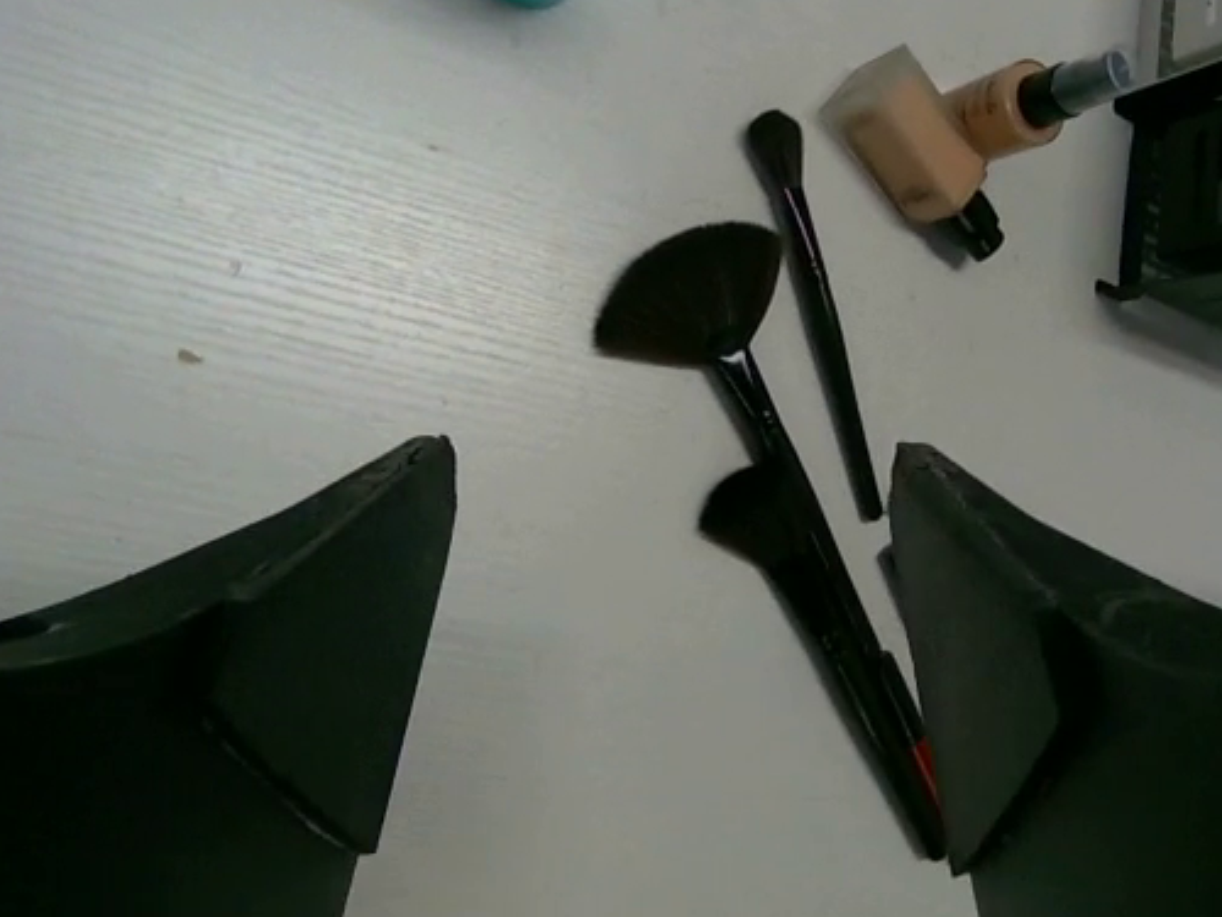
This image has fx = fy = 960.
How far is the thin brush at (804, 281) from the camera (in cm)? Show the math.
Physical size ≈ 15.1 cm
Opposite edges: (768, 114), (848, 477)
Apparent size = √((848 − 768)² + (477 − 114)²) = 372 px
Depth = focal length × physical size / apparent size = 960 × 15.1 / 372 = 39.0 cm
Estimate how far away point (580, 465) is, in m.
0.34
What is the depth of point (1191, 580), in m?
0.51
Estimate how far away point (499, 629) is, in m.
0.32
